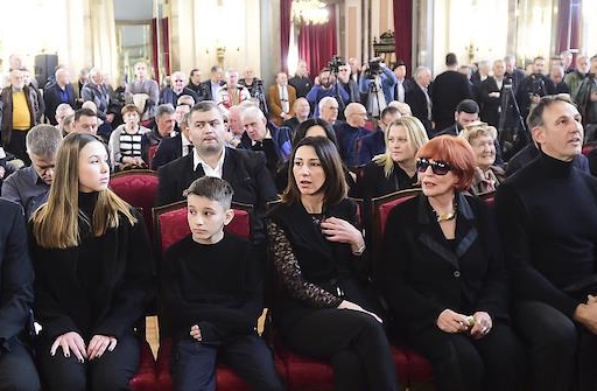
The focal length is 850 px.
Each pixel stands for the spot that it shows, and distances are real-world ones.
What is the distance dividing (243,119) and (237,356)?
125 inches

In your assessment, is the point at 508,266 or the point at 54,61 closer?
the point at 508,266

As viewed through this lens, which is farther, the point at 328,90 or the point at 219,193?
the point at 328,90

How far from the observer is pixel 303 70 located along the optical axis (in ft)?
44.9

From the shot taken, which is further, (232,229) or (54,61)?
(54,61)

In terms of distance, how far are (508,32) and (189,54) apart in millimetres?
4886

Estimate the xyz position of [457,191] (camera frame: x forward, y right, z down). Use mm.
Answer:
(3174, 586, -8)

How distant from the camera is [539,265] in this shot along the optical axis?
318 cm

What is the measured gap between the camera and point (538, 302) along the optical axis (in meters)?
3.06

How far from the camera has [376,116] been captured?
9.53 meters

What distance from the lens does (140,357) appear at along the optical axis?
2.85m

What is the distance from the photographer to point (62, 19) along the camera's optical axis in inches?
479

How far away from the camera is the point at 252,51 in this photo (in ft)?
41.6

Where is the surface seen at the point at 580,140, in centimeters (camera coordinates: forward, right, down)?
(313, 101, -19)

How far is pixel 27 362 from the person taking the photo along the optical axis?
2645mm

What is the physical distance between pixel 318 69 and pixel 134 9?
11144 mm

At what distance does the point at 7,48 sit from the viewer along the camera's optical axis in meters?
11.9

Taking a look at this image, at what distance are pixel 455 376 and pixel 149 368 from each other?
1040mm

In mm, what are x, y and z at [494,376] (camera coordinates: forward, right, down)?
(2922, 678, 628)

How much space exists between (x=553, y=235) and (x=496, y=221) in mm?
208

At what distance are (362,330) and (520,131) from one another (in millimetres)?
7280
